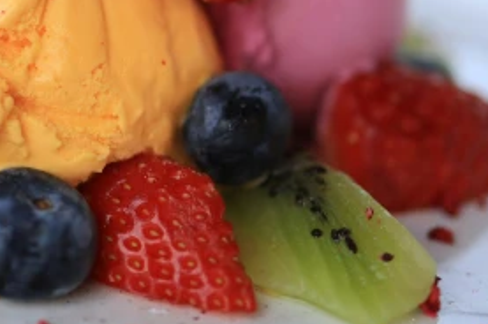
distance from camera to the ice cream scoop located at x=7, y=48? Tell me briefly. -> Approximately 23.3 centimeters.
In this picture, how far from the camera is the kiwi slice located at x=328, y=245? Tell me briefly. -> Maybe 22.6 centimeters.
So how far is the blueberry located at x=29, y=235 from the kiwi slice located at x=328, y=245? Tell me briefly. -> Approximately 3.8 centimeters.
